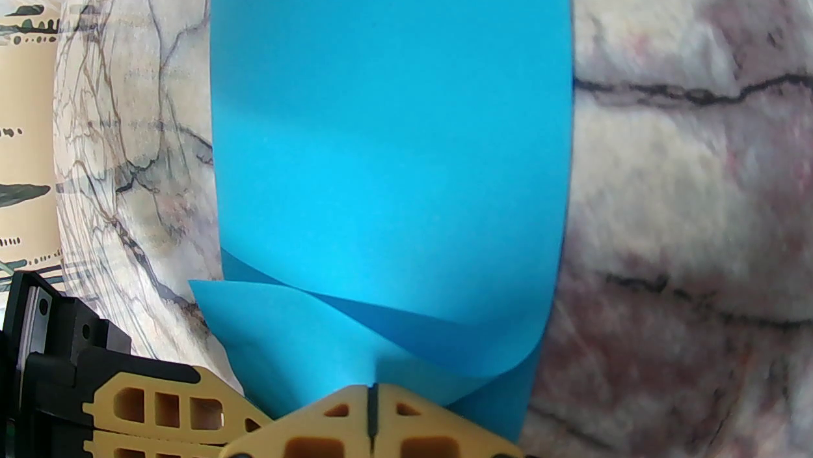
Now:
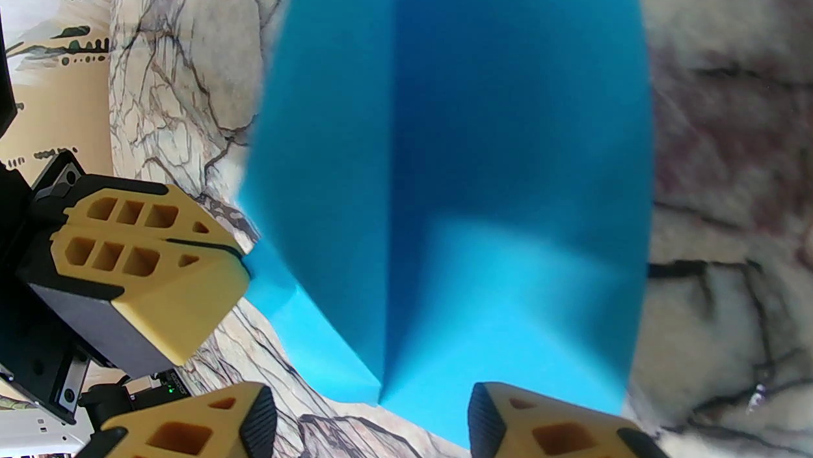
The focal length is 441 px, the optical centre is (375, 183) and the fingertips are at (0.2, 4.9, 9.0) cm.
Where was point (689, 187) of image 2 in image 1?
[560, 397]
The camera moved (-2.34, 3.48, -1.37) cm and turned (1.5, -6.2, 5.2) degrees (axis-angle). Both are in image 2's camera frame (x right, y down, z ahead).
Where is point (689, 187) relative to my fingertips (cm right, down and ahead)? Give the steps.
In image 1: (560, 397)
Lens distortion: too large to triangulate
Depth ≈ 7.3 cm
Right of the camera ≈ 6.6 cm
Down from the camera ≈ 0.1 cm
Offset = (right, down, depth) − fingertips = (6.6, 0.1, 7.3) − (0.2, 4.9, 9.0) = (6.4, -4.8, -1.7) cm
Between the fingers? no
